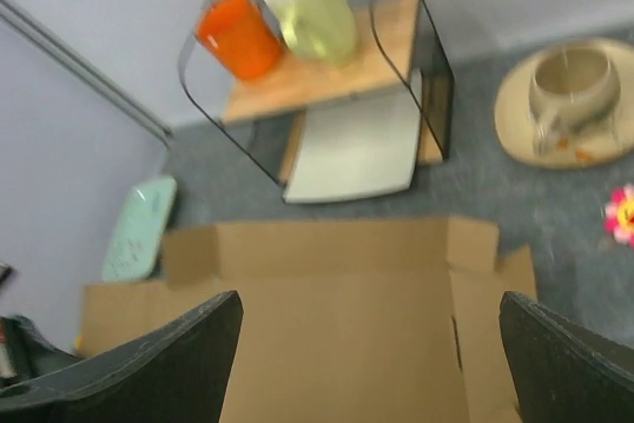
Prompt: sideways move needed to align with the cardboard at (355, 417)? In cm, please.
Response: 1.6 to the left

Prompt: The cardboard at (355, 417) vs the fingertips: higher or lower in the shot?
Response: lower

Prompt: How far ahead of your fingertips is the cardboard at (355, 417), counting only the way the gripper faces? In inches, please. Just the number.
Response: 2.7

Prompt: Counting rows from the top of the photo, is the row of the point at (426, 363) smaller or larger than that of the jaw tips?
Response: larger

